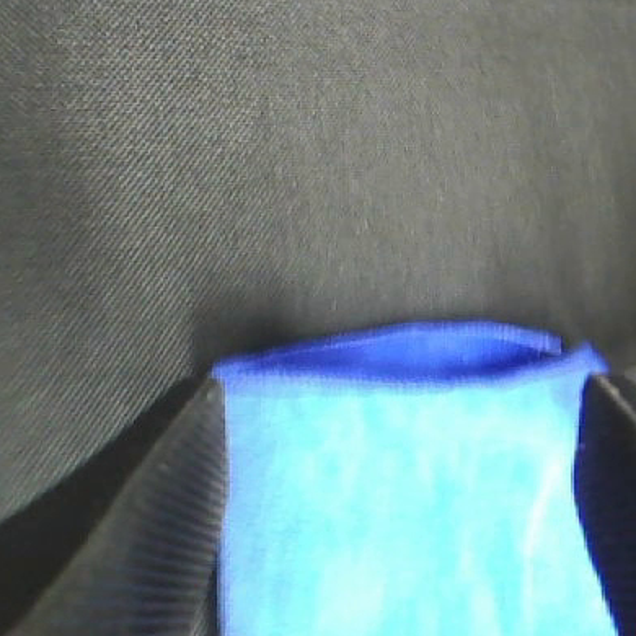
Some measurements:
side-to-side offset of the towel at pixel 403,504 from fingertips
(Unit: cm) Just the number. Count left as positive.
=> -0.3
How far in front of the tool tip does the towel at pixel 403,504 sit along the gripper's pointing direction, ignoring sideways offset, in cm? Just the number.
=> 13.4
